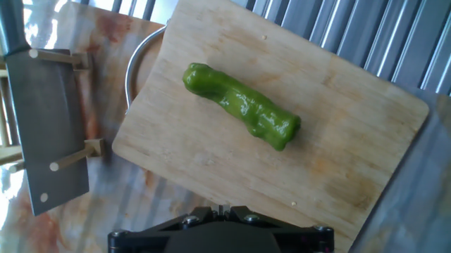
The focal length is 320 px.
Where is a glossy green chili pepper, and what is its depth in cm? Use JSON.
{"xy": [273, 124], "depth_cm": 35.2}
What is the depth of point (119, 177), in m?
0.428
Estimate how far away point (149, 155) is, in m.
0.408
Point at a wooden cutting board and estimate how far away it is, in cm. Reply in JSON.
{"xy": [313, 183], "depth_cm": 40.8}
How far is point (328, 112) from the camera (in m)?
0.395
